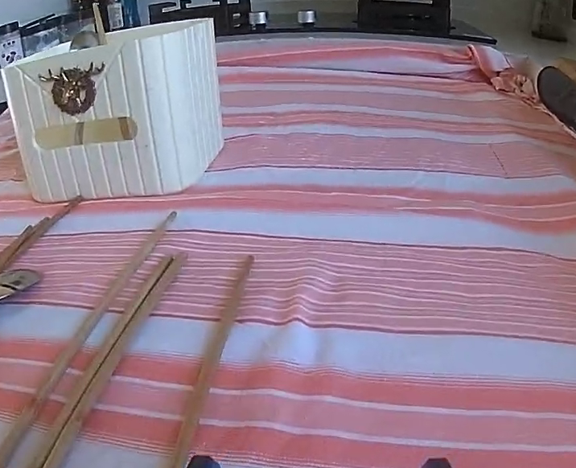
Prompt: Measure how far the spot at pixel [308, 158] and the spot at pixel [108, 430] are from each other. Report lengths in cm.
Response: 28.8

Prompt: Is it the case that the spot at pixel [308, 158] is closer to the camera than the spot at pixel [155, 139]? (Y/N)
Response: N

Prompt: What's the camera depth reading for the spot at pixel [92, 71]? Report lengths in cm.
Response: 32.7

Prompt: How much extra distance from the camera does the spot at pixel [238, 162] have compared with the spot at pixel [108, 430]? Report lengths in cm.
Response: 23.6

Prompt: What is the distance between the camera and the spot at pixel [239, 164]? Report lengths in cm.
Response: 41.4

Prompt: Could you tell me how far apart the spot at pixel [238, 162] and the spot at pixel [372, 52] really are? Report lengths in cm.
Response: 38.3

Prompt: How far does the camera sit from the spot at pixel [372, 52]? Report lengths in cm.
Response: 69.4

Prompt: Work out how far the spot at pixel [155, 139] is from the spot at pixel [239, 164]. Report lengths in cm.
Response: 8.4

